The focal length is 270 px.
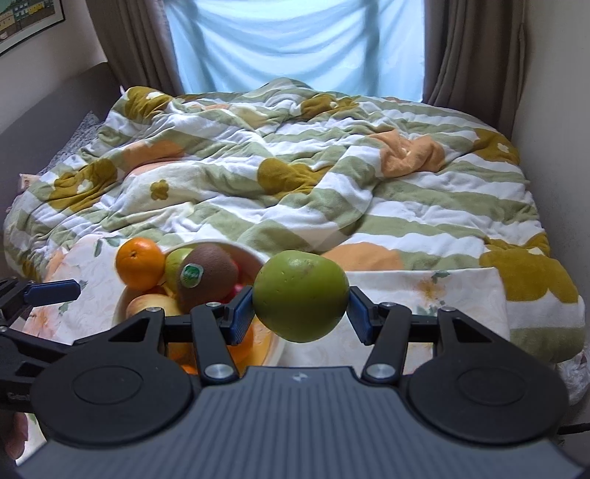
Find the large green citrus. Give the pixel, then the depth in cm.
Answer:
(301, 295), 11.4 cm

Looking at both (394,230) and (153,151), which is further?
(153,151)

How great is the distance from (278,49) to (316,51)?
0.623 ft

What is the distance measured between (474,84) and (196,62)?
1431mm

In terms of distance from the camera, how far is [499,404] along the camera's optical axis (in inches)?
1.44

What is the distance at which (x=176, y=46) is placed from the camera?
1147 millimetres

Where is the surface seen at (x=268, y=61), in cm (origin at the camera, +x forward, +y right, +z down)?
(122.6, -15.4, -84.5)

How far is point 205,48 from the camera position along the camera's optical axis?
1217 mm

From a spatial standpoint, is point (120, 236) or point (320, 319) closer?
point (320, 319)

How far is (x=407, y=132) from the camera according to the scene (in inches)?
31.52

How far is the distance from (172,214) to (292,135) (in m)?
0.47

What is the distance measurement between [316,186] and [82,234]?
2.434 ft

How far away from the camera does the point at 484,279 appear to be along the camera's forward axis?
0.822 feet

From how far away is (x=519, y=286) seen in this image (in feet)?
1.10

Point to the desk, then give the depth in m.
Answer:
(461, 291), 0.254 m

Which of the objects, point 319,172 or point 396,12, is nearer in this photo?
point 319,172

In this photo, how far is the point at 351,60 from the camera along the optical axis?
1135 millimetres

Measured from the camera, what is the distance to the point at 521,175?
59.3 centimetres

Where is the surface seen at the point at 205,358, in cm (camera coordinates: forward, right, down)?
(6.2, -2.4, 3.4)
